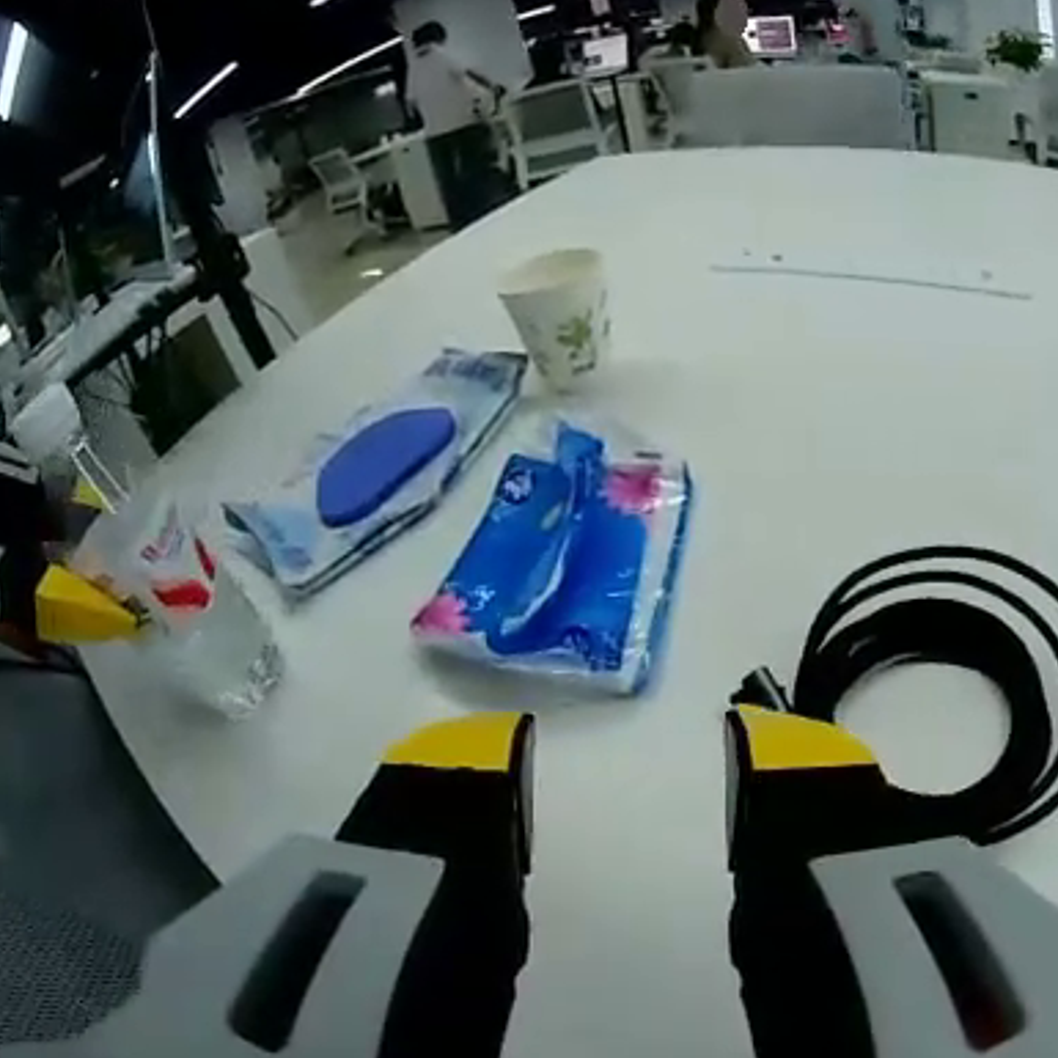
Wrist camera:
<question>If a bug swapped left and right in a detector, which object would it wrongly call the right one, the paper cup or the wipes pack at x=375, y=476?</question>
<answer>the wipes pack</answer>
<question>Camera's view: is rightward or leftward the way to push the paper cup so it ends up touching the wipes pack?</question>
<answer>leftward</answer>
<question>Cropping slivers off the image's upper edge, which object is lost sooner, the paper cup or the wipes pack?</question>
<answer>the paper cup</answer>
